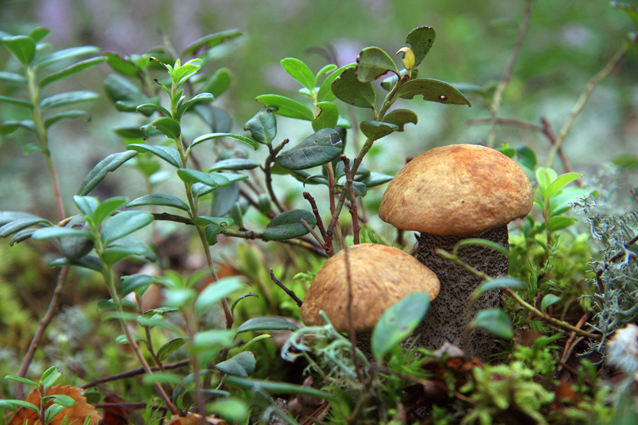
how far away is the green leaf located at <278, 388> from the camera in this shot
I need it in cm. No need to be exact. 11 cm
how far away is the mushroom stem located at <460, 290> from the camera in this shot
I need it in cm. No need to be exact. 16 cm
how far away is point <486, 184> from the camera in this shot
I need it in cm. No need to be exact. 14 cm
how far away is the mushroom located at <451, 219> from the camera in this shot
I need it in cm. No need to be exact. 14 cm
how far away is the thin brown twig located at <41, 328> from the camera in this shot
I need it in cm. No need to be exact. 18 cm
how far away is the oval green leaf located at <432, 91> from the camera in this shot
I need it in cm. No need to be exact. 15 cm
